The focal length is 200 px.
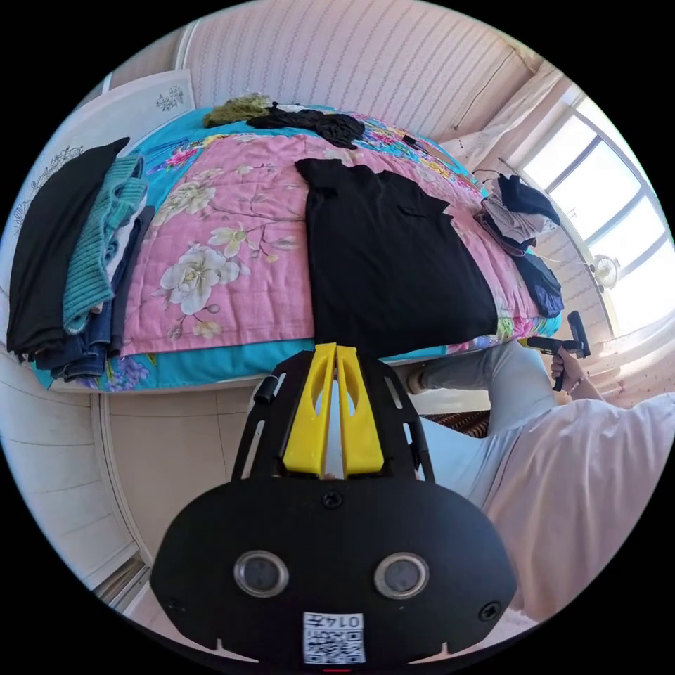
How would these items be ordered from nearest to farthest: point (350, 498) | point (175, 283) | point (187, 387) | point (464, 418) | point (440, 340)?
point (350, 498) < point (175, 283) < point (187, 387) < point (440, 340) < point (464, 418)

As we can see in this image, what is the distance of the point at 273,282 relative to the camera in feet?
1.019

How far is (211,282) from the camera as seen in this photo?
0.904 ft

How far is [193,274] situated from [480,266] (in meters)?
0.764

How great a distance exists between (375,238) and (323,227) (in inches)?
4.69

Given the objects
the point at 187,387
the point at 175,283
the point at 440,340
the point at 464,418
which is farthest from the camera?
the point at 464,418

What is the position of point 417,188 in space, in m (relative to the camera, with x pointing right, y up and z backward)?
(0.286, 0.578, -0.567)

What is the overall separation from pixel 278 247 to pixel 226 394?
717mm

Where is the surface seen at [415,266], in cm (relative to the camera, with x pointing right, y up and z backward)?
(17.4, 18.0, -41.5)

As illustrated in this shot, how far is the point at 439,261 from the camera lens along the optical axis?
449mm

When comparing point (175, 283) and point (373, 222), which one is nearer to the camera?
point (175, 283)

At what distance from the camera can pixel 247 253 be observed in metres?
0.308

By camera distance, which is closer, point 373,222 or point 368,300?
point 368,300

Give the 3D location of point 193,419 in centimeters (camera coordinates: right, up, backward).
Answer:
(-64.7, -32.8, -68.8)

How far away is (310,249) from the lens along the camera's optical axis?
34.1 centimetres

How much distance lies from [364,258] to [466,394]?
118.1 cm

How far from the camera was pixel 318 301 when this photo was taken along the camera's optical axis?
1.074ft

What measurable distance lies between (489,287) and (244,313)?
2.151 ft

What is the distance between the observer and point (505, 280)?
55.2 centimetres

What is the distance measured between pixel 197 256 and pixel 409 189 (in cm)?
69.7

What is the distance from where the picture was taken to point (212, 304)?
27.2 cm

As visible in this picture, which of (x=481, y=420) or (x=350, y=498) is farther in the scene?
(x=481, y=420)

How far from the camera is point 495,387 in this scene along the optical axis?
47.0 centimetres
